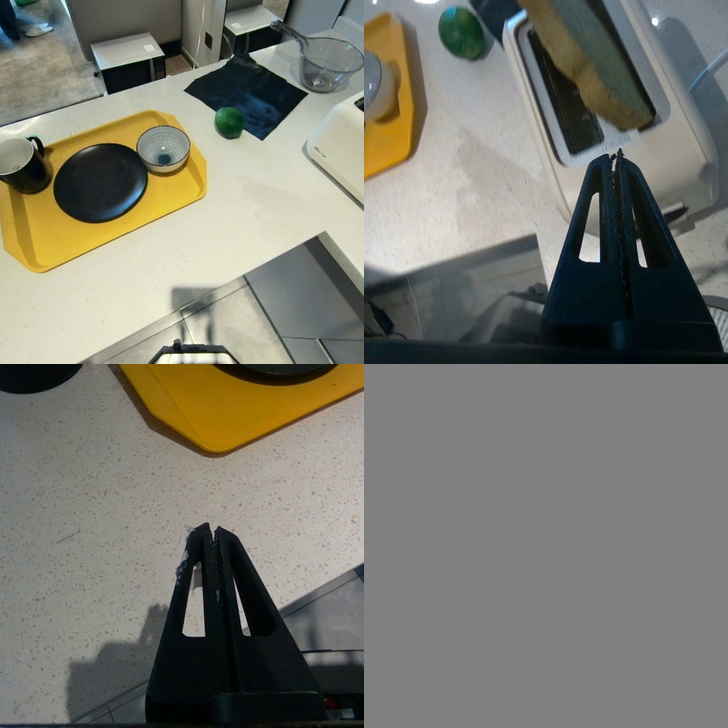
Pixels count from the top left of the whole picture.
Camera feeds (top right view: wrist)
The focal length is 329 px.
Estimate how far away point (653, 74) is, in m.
0.245
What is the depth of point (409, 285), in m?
1.562
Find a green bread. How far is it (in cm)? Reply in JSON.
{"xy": [599, 65], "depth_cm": 22.6}
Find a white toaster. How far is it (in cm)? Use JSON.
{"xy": [685, 152], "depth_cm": 22.8}
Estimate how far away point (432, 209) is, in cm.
50.1
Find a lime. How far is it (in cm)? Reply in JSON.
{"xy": [461, 32], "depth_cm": 48.3}
